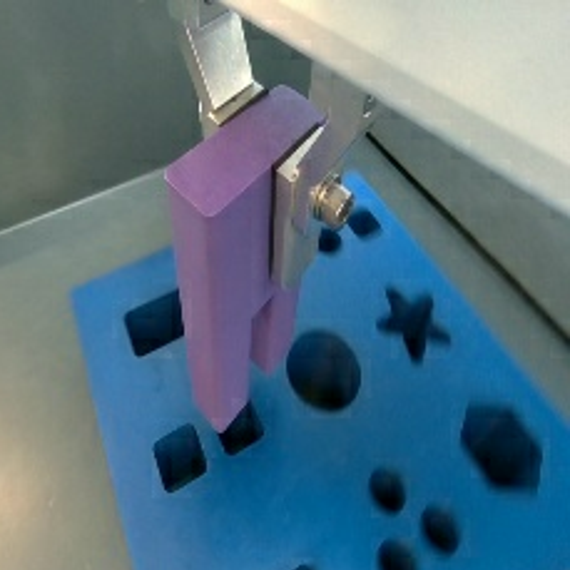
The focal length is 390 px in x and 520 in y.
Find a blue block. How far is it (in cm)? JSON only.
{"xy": [434, 499], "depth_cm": 19.1}
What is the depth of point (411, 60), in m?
0.07
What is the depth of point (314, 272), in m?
0.26
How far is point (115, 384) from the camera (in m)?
0.22
